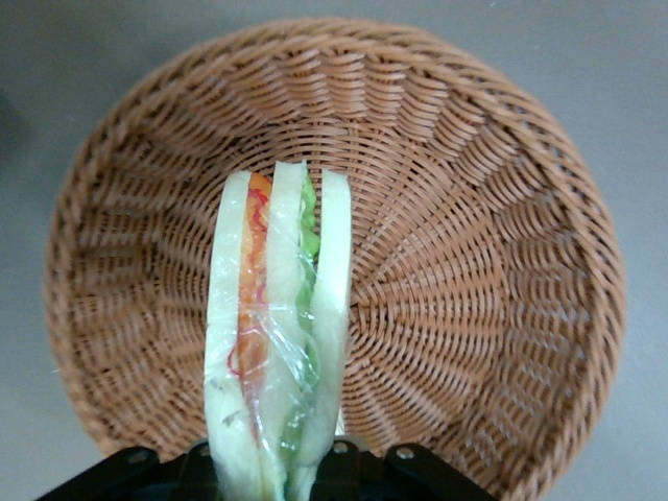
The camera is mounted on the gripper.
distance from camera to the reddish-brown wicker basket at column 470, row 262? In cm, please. 23.0 centimetres.
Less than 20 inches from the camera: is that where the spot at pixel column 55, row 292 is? yes
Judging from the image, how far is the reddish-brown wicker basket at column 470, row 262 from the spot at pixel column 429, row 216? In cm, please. It's about 3.5 centimetres.
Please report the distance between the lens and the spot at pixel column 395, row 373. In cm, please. Roughly 24.9 centimetres.
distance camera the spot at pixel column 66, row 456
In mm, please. The spot at pixel column 66, row 456 sits about 300 millimetres away.
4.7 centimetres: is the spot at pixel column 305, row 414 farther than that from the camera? yes
